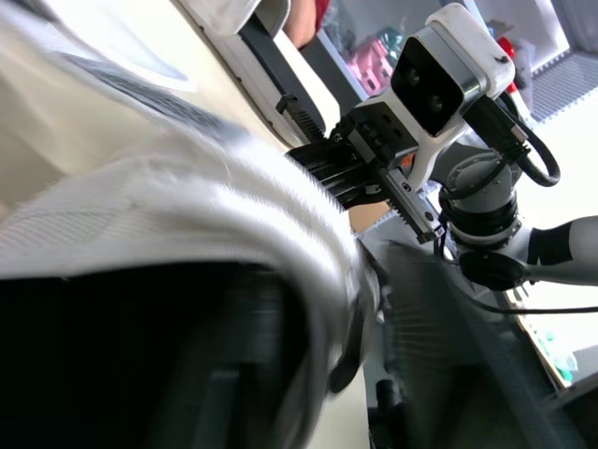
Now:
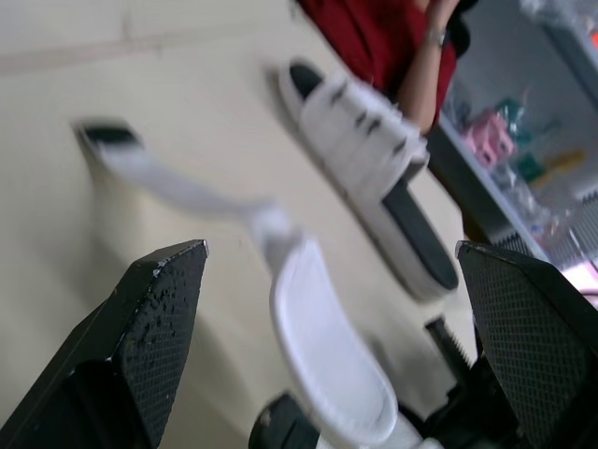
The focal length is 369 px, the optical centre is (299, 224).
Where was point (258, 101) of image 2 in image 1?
out of view
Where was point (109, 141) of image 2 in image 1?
out of view
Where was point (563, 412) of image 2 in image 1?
on the gripper
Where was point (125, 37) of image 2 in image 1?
out of view
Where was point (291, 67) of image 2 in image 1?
out of view
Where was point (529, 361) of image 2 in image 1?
on the gripper
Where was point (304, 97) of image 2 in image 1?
out of view
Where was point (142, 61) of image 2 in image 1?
out of view
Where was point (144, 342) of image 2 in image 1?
on the gripper
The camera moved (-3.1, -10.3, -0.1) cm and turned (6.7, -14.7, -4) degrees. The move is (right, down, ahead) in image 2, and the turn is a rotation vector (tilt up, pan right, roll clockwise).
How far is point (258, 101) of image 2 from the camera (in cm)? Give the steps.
Match in image 1: out of view, so can't triangulate
Depth ≈ 29.8 cm
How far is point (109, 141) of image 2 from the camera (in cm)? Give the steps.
Match in image 1: out of view, so can't triangulate
Depth ≈ 16.5 cm
